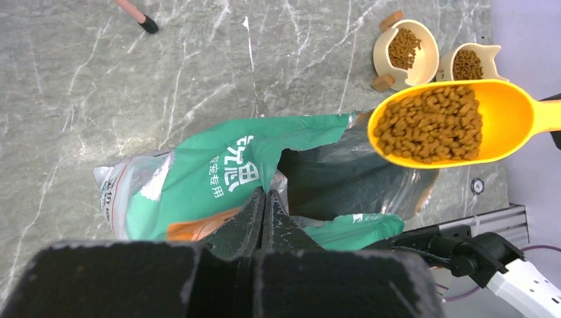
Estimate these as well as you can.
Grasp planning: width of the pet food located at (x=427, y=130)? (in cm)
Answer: 4.9cm
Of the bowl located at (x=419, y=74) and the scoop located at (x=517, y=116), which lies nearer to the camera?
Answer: the scoop
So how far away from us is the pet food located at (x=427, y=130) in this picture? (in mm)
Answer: 196mm
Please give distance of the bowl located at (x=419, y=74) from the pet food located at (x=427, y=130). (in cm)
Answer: 43.9cm
